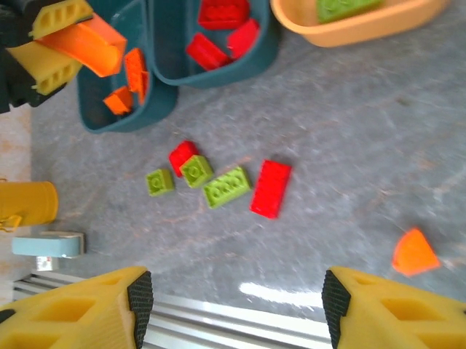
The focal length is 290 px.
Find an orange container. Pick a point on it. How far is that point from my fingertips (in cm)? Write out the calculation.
Where the fingertips would meet: pixel (237, 279), depth: about 9.3 cm
Orange container: pixel (28, 203), depth: about 53.8 cm
Forward = object depth - fingertip depth = 53.8 - 9.3 = 44.5 cm
Right of the fingertips: about -39.7 cm
Down from the fingertips: about 2.6 cm
Total distance = sqrt(forward^2 + right^2 + down^2) = sqrt(44.5^2 + (-39.7)^2 + 2.6^2) = 59.7 cm
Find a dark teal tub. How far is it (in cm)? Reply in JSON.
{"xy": [173, 25], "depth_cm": 39.6}
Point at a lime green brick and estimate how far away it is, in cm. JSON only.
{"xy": [230, 185], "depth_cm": 36.3}
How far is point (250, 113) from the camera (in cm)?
36.3
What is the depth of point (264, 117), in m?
0.352
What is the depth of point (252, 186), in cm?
35.8
